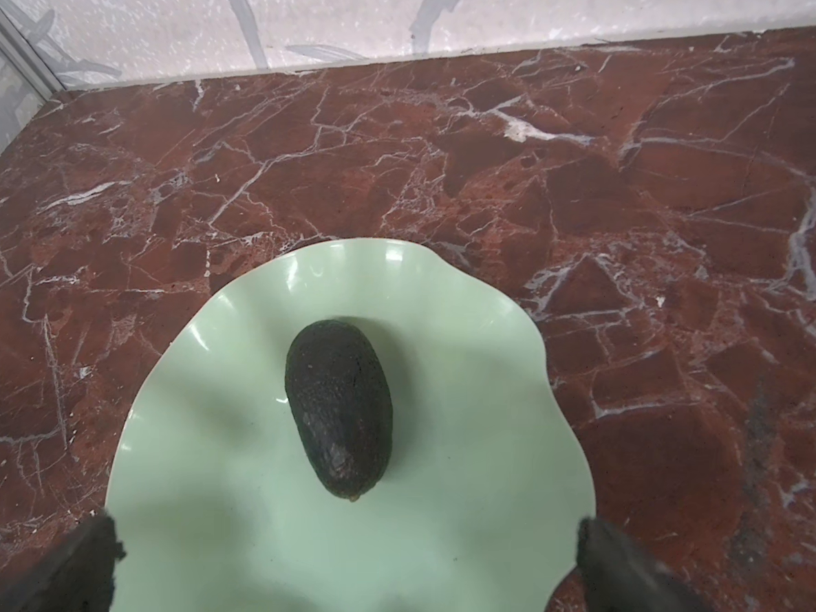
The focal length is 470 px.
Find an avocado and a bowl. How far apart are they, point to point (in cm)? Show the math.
Avocado: at (338, 415), depth ≈ 23.2 cm
Bowl: at (241, 571), depth ≈ 24.4 cm
Offset in the image plane ≈ 9.5 cm
Depth offset = 24.4 - 23.2 = 1.2 cm
Total distance = √(offset in the image plane² + depth offset²) = √(9.5² + 1.2²) = 9.6 cm
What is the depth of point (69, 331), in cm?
40.5
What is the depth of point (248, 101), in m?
0.521
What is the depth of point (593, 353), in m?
0.265
